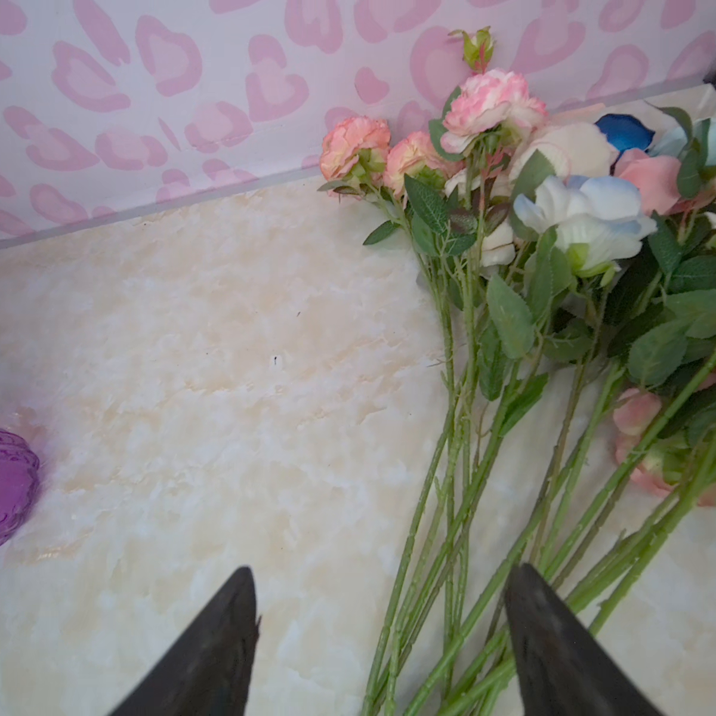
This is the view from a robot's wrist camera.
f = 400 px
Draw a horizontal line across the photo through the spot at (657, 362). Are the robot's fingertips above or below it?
below

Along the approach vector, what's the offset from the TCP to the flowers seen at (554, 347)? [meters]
0.202

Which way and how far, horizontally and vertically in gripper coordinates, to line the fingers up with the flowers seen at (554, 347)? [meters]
0.131 to the right / 0.037 down

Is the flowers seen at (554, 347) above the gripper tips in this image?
yes

